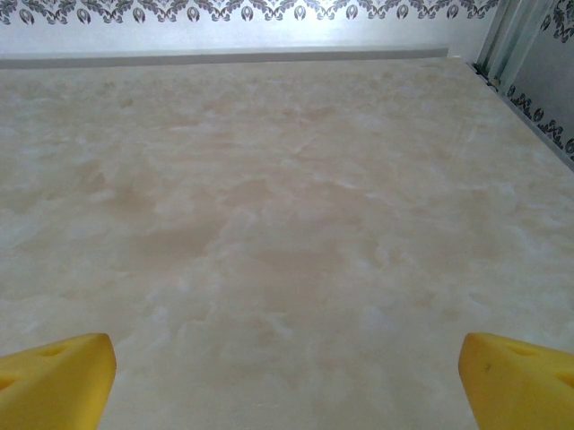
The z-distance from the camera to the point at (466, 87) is 36.8 centimeters.
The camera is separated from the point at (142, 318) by 18.6 centimeters.
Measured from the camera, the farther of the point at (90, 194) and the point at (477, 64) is the point at (477, 64).
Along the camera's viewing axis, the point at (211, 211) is 24.0 centimeters out.
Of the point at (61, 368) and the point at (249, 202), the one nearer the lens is the point at (61, 368).
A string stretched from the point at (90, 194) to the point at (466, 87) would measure 37.1 centimeters.
